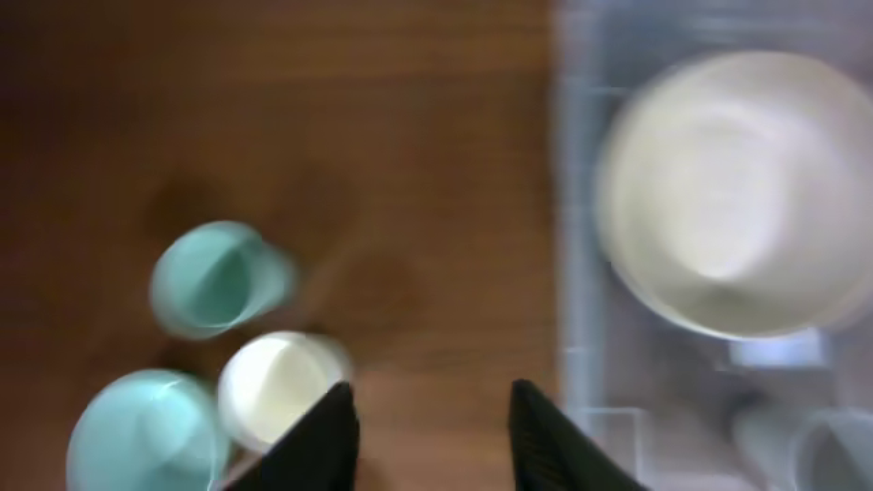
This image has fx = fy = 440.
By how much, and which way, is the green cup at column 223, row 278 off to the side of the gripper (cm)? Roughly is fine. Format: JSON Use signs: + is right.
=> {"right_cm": -19}
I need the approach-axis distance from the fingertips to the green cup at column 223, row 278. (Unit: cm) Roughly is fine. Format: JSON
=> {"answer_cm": 27}
